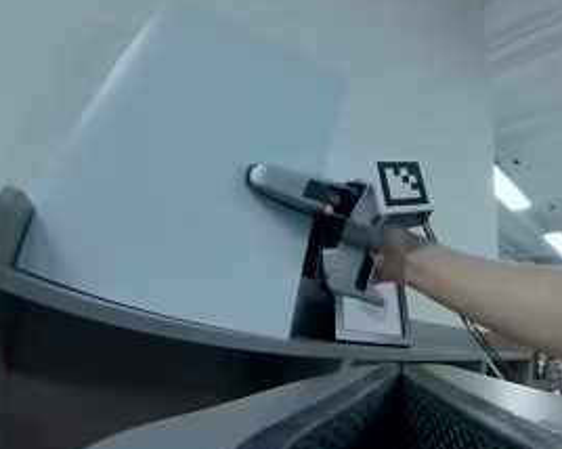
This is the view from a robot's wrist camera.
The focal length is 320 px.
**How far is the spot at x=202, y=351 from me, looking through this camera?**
369 mm

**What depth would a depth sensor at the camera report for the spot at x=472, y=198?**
757 mm

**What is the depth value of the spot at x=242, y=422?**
78 mm

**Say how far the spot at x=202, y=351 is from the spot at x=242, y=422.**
317 mm

